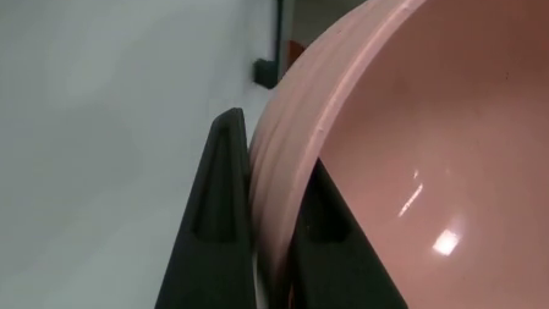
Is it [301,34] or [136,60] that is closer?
[136,60]

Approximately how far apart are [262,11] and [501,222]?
0.631ft

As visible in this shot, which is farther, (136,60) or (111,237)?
(111,237)

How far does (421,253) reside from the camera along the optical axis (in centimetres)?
17.4

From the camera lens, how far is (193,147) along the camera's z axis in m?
0.298

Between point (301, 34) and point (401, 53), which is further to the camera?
point (301, 34)

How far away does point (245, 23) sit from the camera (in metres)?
0.271

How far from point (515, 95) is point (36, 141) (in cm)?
20.9

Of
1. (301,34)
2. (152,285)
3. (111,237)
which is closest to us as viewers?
(111,237)

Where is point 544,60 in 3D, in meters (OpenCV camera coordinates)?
(0.092, -0.032, 0.148)

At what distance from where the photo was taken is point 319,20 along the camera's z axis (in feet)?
2.317

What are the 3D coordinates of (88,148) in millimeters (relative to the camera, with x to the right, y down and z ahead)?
(-105, -3, 217)

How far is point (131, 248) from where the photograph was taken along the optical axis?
0.302 m

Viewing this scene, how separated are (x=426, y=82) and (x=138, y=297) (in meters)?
0.304

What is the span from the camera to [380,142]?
0.528ft

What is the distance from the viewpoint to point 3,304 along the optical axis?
0.227 meters

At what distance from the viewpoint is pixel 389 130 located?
16.1 centimetres

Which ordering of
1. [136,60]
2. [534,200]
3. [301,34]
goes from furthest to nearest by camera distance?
1. [301,34]
2. [136,60]
3. [534,200]

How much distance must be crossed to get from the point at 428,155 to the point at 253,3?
0.159 metres

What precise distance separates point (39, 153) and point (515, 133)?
0.701 feet

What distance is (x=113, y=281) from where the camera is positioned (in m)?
0.305

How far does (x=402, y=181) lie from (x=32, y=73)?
16.7cm

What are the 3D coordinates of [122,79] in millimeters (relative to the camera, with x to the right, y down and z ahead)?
(-83, -41, 212)
